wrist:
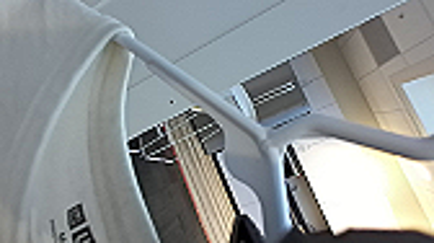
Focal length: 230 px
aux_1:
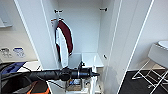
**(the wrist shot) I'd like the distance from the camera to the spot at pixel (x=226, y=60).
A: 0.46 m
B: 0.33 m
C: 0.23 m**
A

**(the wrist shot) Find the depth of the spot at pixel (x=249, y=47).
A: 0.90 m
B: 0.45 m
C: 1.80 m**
B

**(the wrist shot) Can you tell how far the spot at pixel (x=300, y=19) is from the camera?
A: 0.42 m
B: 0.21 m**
A

